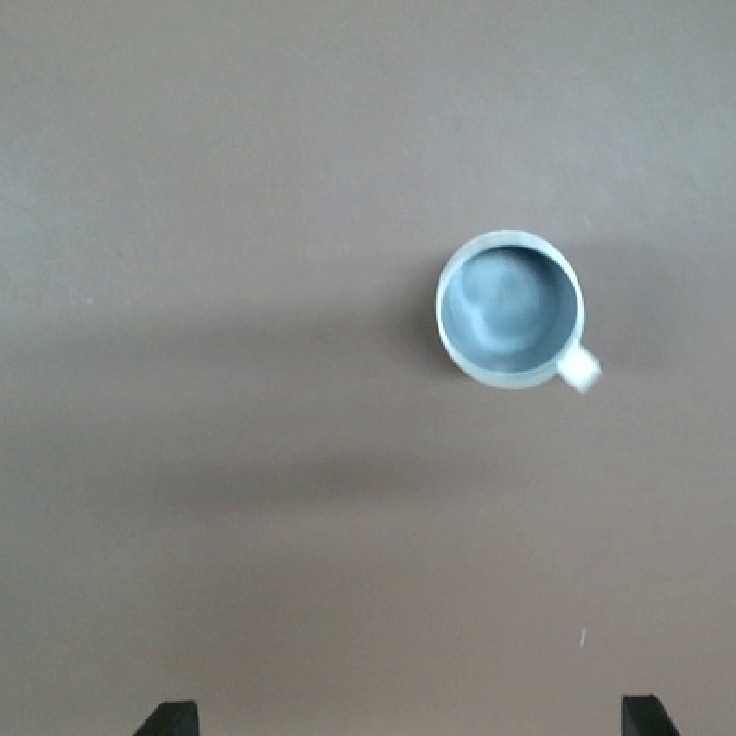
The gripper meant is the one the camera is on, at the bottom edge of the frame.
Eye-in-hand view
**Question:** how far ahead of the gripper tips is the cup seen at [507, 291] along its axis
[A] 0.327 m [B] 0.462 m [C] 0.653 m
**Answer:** [A]

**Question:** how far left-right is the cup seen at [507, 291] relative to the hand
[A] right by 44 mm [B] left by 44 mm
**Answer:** [A]

